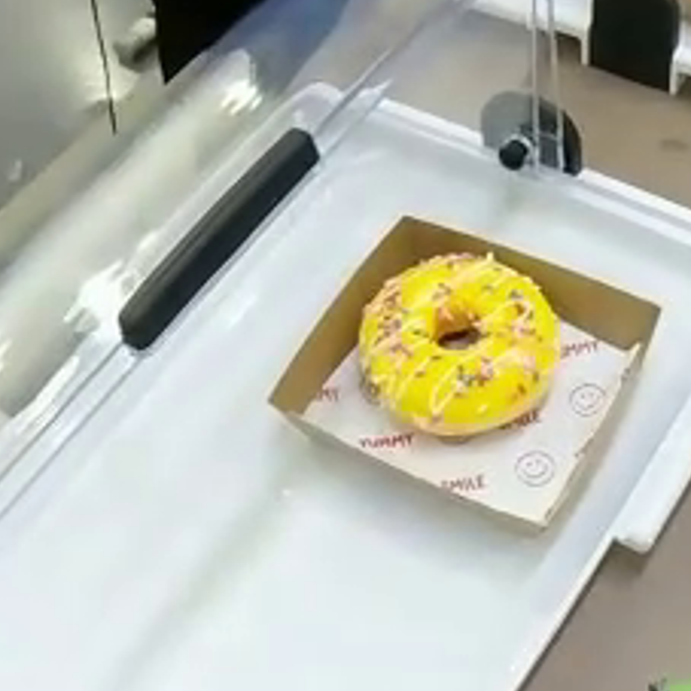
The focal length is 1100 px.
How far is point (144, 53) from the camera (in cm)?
219.0
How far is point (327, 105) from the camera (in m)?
0.381
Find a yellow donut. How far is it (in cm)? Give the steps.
Position in the image: (464, 333)
Endpoints: (360, 347), (558, 347)
Span in pixels = 558 − 360 = 198 px
True span ≈ 9.2 cm
Depth = focal length × true span / span in pixels = 1100 × 9.2 / 198 = 51.1 cm
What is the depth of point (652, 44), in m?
0.598
